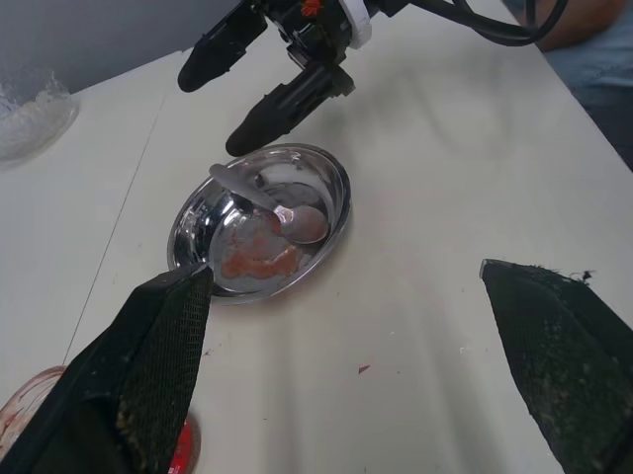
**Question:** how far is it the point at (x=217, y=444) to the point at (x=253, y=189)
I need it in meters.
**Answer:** Approximately 0.173 meters.

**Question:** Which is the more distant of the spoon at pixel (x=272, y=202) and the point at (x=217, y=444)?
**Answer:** The spoon at pixel (x=272, y=202).

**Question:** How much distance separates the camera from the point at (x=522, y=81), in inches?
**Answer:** Approximately 11.5 inches.

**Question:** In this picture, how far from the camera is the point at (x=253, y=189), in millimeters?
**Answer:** Approximately 298 millimeters.

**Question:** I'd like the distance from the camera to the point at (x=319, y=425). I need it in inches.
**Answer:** Approximately 7.9 inches.

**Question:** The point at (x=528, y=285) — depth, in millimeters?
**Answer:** Approximately 80 millimeters.

